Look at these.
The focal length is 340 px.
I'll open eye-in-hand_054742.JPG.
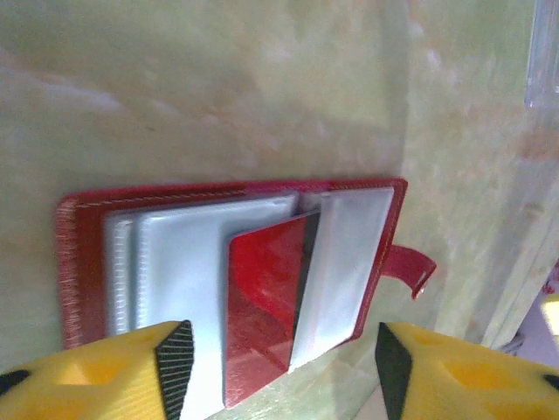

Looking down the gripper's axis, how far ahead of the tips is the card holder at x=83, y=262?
0.006m
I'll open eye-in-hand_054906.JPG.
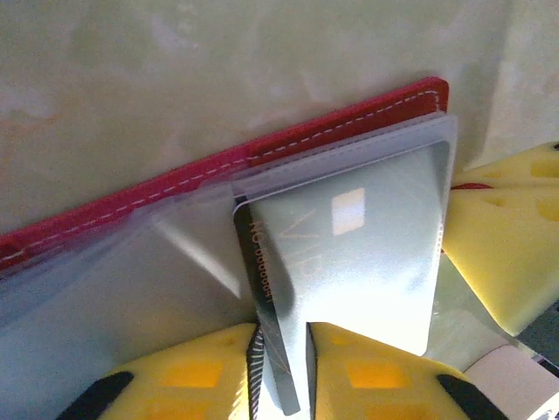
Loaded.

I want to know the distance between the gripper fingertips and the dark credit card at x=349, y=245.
0.029m
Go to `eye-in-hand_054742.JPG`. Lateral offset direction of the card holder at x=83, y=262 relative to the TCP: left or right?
Left
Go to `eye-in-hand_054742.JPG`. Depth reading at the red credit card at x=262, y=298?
0.139m
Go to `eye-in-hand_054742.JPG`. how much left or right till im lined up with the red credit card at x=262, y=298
0.009m to the left
